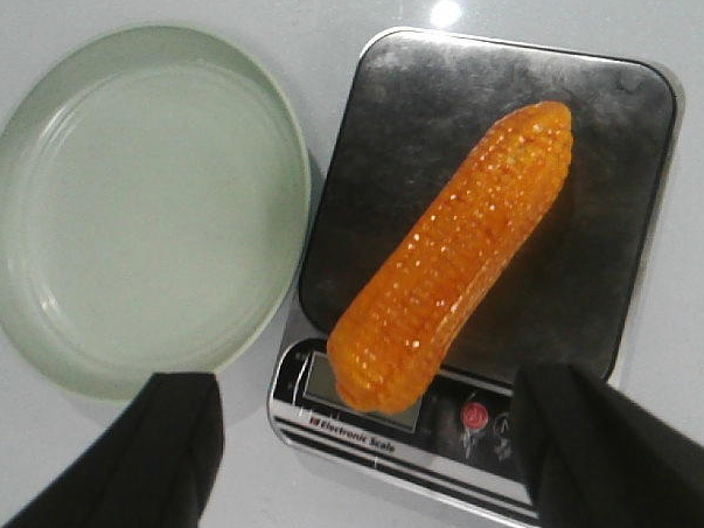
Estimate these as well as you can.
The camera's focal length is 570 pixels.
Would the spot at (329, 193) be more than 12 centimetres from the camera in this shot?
yes

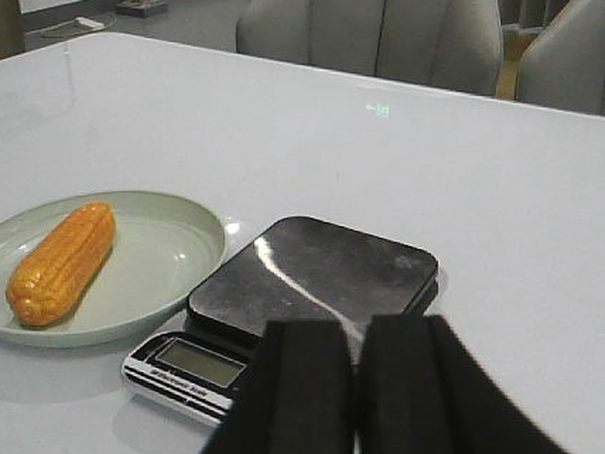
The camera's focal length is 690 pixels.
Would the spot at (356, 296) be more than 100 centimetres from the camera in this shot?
no

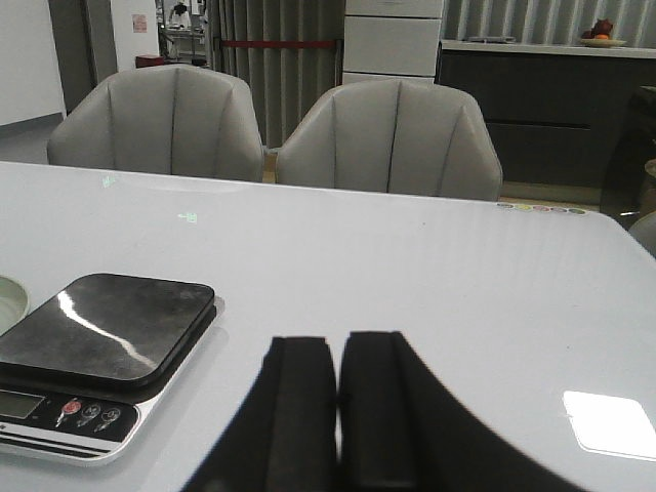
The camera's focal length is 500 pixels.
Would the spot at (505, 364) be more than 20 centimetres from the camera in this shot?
yes

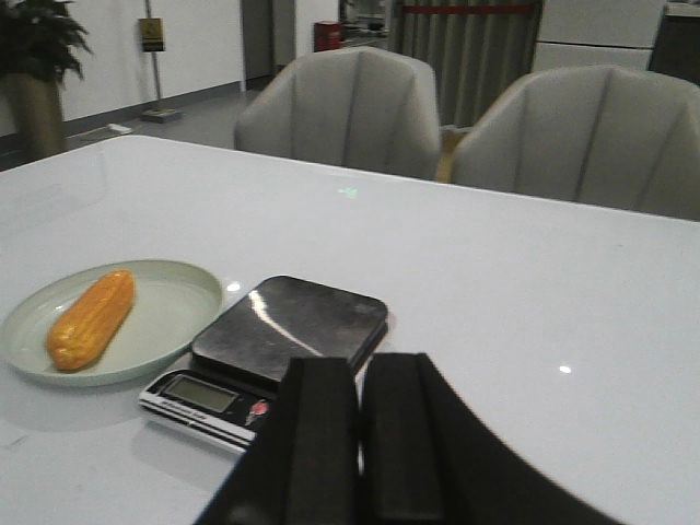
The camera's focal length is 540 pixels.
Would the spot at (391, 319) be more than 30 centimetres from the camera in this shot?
yes

